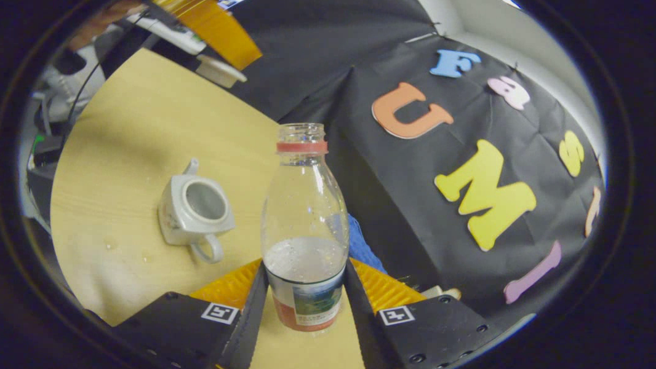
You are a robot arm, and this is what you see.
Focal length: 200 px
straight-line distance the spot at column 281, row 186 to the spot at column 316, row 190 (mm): 20
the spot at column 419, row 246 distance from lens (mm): 594
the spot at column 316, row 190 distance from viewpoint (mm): 108
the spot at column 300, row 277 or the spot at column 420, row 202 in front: spot at column 300, row 277
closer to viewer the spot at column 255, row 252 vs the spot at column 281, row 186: spot at column 281, row 186
